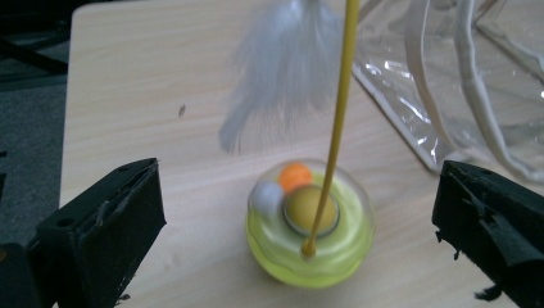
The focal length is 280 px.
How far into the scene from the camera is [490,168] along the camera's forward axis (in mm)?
278

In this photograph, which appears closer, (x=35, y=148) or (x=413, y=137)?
(x=413, y=137)

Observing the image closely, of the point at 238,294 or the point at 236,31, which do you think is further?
the point at 236,31

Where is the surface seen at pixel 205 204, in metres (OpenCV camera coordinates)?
(-0.056, 0.043, 0.238)

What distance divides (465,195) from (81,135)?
302 millimetres

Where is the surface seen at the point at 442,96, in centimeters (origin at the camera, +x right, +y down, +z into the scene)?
(20.5, -6.9, 33.3)

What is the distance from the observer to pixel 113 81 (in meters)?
0.304

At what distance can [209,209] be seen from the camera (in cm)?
23.6

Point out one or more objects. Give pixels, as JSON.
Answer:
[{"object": "white feather", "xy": [282, 71]}]

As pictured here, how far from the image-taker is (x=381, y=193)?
0.257m

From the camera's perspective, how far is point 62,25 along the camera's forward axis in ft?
4.037

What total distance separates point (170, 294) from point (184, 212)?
0.204 ft

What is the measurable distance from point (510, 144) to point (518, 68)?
0.148 metres

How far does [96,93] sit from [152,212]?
0.273 metres

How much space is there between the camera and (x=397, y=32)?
398 millimetres

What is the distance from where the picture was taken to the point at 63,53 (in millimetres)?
1193

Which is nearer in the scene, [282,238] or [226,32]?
[282,238]

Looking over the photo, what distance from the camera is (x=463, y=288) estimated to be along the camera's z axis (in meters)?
0.218
